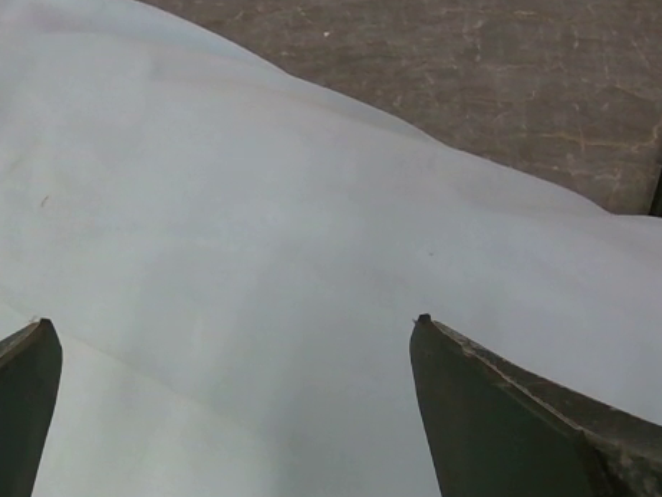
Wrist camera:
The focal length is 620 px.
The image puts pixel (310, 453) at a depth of 23.1 centimetres.
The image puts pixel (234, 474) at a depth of 23.0 centimetres.
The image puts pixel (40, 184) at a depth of 28.2 centimetres.
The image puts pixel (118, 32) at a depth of 33.5 centimetres.
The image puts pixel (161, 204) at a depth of 27.6 centimetres.
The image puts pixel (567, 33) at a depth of 54.3 centimetres.
